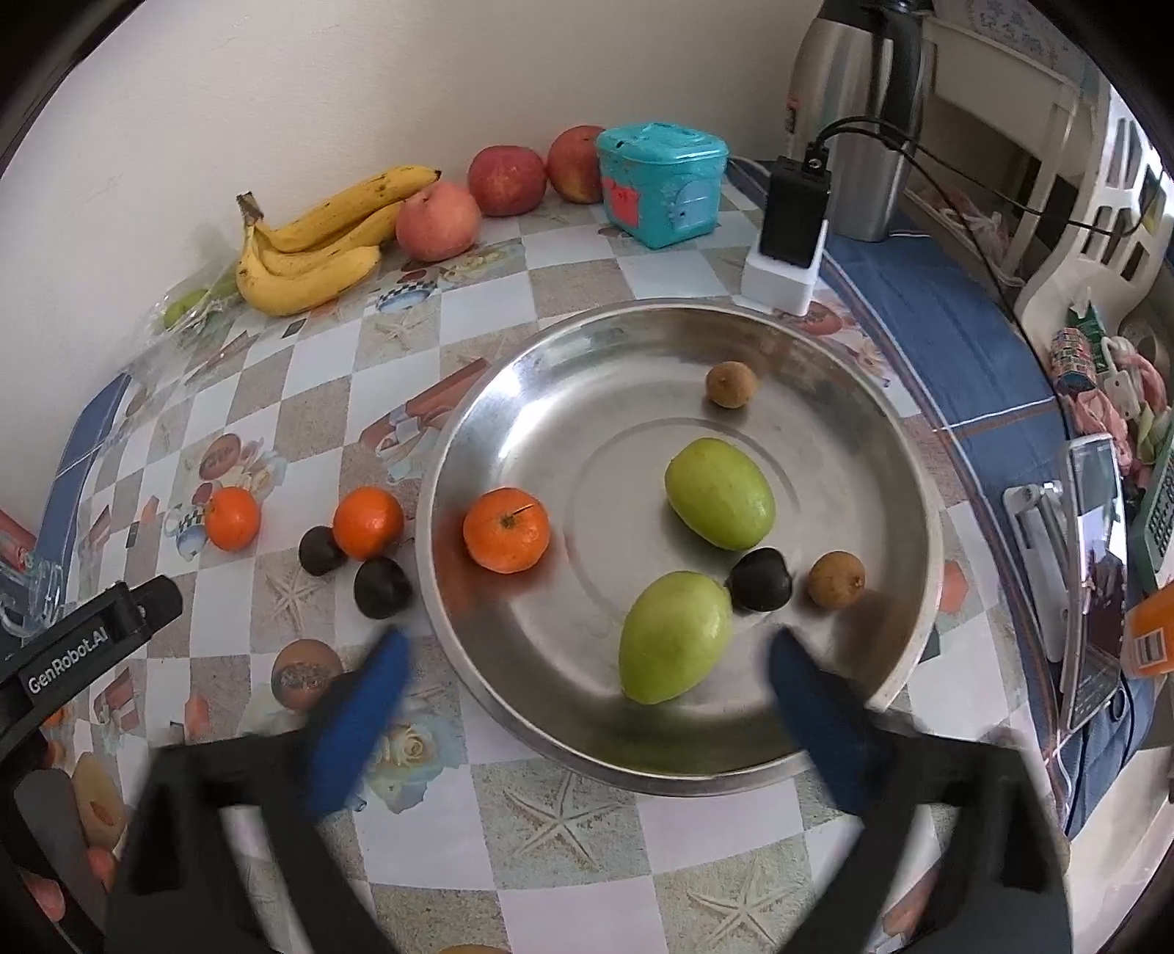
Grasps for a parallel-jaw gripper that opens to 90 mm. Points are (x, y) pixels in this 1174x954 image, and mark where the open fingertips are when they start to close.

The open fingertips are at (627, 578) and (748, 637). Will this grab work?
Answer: Yes

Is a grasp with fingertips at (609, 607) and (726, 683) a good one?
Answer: Yes

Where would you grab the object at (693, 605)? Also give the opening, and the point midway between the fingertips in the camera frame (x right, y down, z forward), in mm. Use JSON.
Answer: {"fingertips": [[601, 619], [736, 669]], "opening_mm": 59, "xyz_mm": [34, 56, 173]}

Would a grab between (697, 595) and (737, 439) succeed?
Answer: No

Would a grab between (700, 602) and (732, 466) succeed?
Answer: No

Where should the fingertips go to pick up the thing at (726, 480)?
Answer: [[643, 522], [790, 536]]

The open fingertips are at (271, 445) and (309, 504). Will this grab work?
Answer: No

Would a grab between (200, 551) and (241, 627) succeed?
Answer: No

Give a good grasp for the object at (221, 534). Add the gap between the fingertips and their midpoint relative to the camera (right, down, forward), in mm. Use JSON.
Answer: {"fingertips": [[208, 569], [278, 479]], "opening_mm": 79, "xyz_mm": [-216, 12, 223]}

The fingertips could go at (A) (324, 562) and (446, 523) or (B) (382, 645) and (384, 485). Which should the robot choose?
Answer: B

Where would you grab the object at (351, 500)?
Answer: [[372, 647], [389, 482]]

